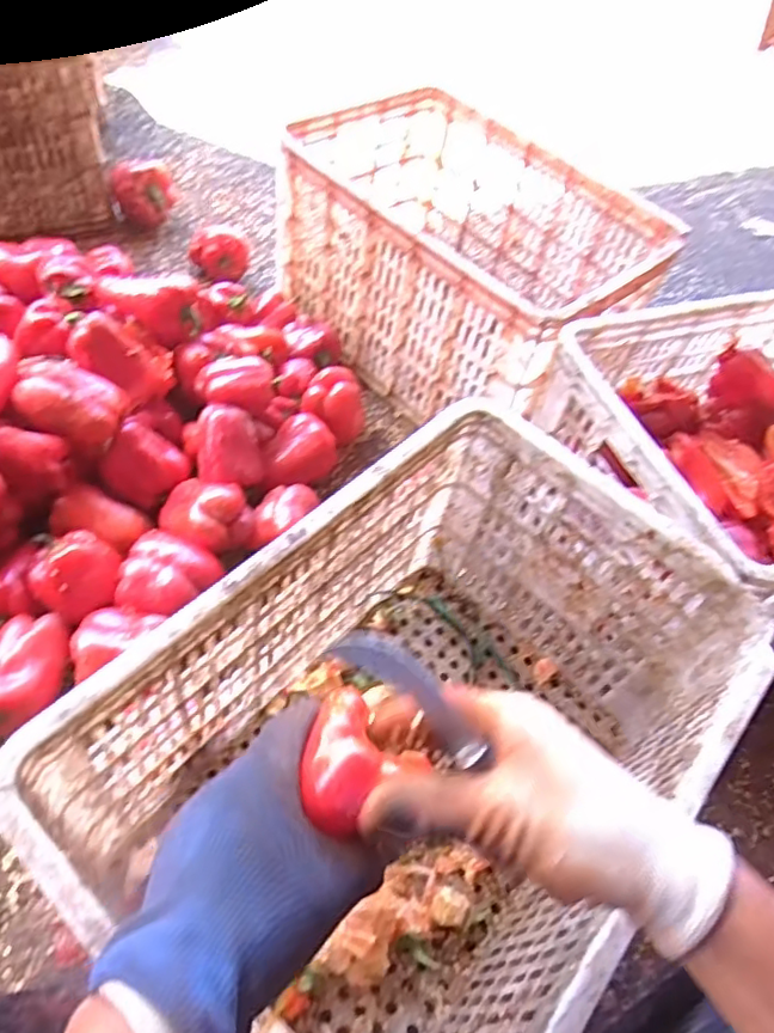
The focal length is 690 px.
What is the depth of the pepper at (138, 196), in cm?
113.4
